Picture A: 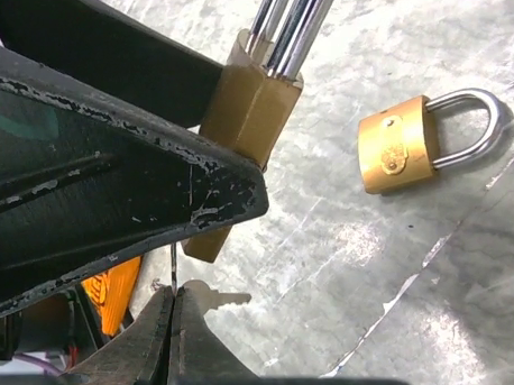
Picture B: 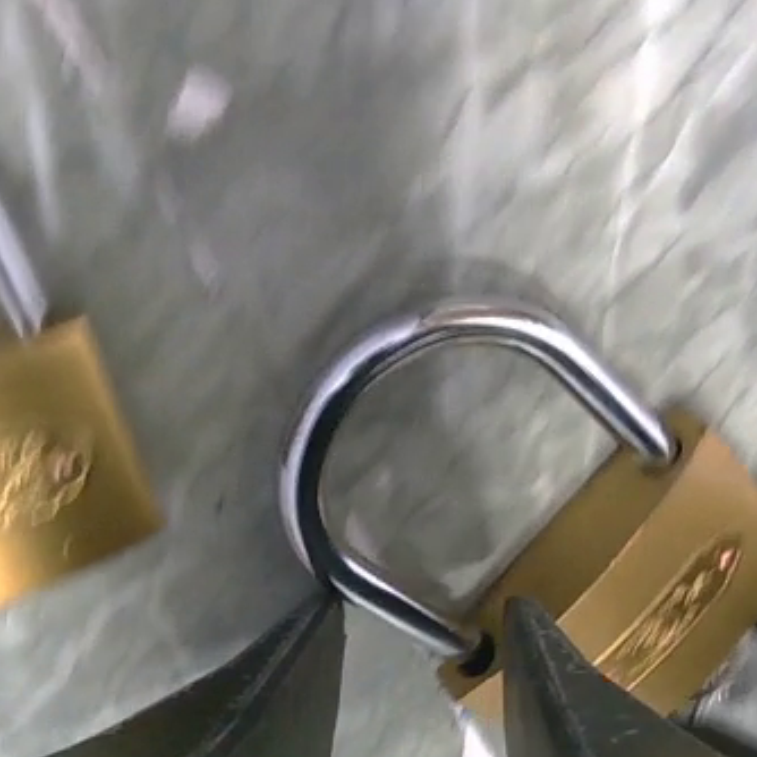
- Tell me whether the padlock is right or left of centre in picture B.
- Right.
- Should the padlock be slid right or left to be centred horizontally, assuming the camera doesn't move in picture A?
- Left.
